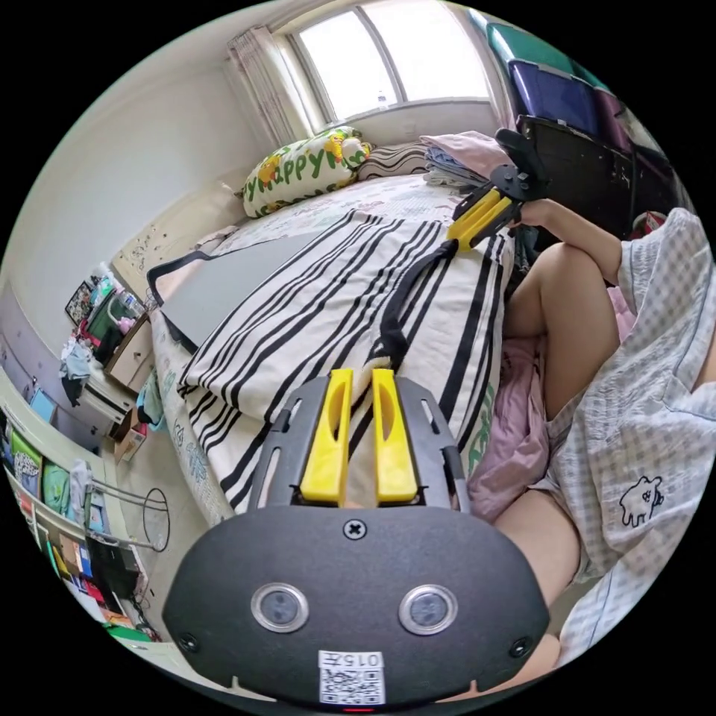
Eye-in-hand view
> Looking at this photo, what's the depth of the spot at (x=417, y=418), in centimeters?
~8.6 centimeters.
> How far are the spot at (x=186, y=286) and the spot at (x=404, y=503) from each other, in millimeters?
~1311 millimeters.
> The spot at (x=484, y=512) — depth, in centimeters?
~30.3 centimeters.
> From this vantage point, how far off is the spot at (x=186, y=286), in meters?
~0.840 meters.
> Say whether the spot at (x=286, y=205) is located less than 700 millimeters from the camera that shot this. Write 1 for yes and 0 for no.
0
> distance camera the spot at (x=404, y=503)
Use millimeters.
~60 millimeters.
